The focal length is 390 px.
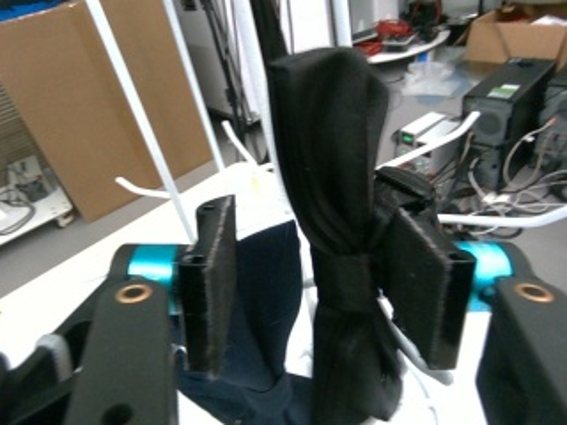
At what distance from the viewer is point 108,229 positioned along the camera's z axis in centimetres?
179.2

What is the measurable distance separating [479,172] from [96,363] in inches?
63.28

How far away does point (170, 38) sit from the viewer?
1797 millimetres

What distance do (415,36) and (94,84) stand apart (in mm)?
2022

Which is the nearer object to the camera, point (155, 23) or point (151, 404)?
point (151, 404)

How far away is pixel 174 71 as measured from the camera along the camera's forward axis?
1872mm

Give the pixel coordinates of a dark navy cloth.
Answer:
[264, 300]

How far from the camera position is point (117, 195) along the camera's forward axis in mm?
1950

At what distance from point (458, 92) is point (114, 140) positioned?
184.2 centimetres

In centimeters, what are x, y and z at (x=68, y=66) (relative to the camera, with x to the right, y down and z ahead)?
(-91.2, -61.9, 158.1)

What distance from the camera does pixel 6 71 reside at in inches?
57.66

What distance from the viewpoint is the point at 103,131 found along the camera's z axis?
178.0 centimetres

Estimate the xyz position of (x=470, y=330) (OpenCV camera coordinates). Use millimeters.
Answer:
(159, 100, 332)

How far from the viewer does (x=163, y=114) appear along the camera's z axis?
1.92 m

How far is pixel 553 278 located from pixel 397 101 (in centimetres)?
142.1

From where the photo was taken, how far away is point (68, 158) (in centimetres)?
174.0

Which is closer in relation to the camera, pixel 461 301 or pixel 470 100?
pixel 461 301

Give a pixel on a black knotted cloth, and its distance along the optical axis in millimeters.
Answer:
(335, 151), 107 millimeters

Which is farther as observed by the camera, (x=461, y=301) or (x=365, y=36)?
(x=365, y=36)
